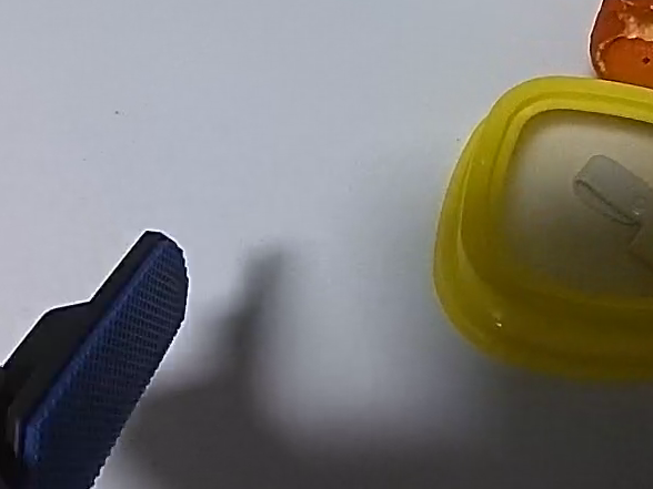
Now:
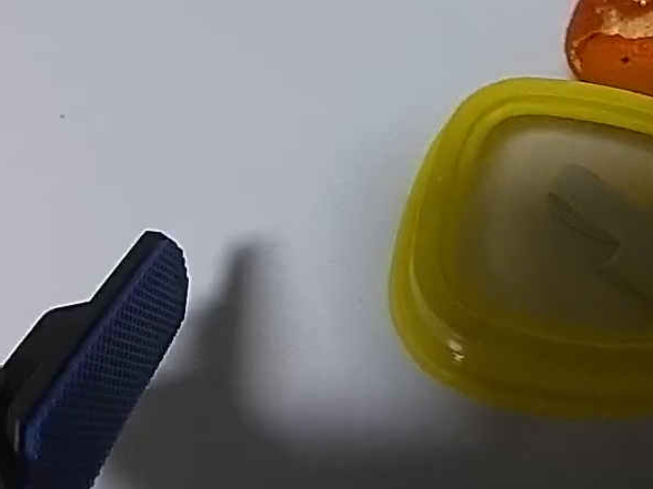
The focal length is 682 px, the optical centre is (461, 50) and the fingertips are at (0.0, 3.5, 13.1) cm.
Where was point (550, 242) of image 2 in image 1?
[579, 222]
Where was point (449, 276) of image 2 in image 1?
[492, 247]
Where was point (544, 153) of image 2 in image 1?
[574, 144]
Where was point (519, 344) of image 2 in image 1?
[553, 309]
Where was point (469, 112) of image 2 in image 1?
[506, 106]
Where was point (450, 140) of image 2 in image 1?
[491, 130]
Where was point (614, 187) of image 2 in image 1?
[636, 175]
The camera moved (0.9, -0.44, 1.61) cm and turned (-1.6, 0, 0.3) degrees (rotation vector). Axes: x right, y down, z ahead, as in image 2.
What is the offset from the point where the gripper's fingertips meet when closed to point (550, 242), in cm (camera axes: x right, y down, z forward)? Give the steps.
Same point in image 1: (579, 222)
Lens distortion: small
With the camera's turn undone = (579, 222) rotated by (1.6, 0, -0.3) degrees = (579, 201)
Disparity in y = 201 - 242 = -41 px
Pixels from centre = 201 - 50 = 151 px
Depth = (focal length * move down - pixels from centre * move ahead) / disparity = (682 * (-0.44) - 151 * 1.61) / (-41) = (-300.08 - 243.11) / (-41) = -543.19 / (-41) = 13.2 cm
Right of the camera ≈ 1.8 cm
Down from the camera ≈ 3.9 cm
From the fingertips = (right, down, depth) - fingertips = (1.8, 3.9, 13.2) - (0.0, 3.5, 13.1) = (1.8, 0.4, 0.1) cm
Between the fingers? yes
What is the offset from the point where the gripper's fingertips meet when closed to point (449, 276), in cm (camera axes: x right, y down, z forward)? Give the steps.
Same point in image 1: (492, 247)
Lens distortion: small
With the camera's turn undone = (492, 247) rotated by (1.6, 0, -0.3) degrees = (493, 226)
Disparity in y = 226 - 276 = -50 px
Pixels from centre = 226 - 50 = 176 px
Depth = (focal length * move down - pixels from centre * move ahead) / disparity = (682 * (-0.44) - 176 * 1.61) / (-50) = (-300.08 - 283.36) / (-50) = -583.44 / (-50) = 11.7 cm
Right of the camera = (x - centre x) * depth / focal length = (449 - 461) * 11.7 / 682 = -0.2 cm
Down from the camera = (y - centre y) * depth / focal length = (276 - 50) * 11.7 / 682 = 3.9 cm
From the fingertips = (right, down, depth) - fingertips = (-0.2, 3.9, 11.7) - (0.0, 3.5, 13.1) = (-0.2, 0.4, -1.4) cm
Between the fingers? yes
